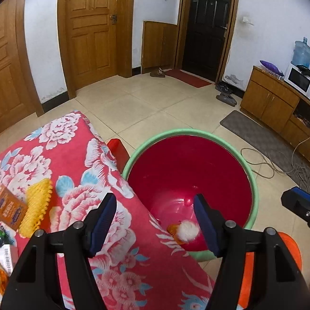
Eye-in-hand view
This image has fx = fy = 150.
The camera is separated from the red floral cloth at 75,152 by 8.9 inches.
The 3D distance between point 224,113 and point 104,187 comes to 60.2 inches.
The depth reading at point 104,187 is 7.4 inches.
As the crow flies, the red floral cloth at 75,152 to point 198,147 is 9.8 inches.
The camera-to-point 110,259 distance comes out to 5.0 inches.
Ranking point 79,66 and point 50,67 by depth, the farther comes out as point 79,66.
